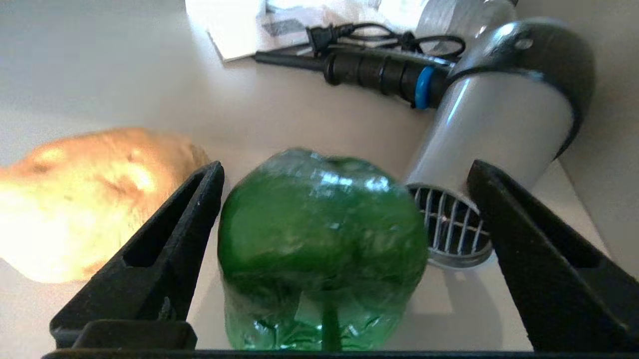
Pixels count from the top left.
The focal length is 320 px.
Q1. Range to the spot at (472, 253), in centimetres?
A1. 14.6

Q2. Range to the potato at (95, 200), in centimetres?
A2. 12.7

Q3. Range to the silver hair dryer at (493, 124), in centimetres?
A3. 16.0

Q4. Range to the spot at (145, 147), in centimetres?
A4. 14.2

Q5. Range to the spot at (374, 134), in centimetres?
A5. 25.1

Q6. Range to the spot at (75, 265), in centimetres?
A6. 12.6

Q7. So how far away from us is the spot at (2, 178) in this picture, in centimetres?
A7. 12.3

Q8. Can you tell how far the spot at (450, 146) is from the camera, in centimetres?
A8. 15.5

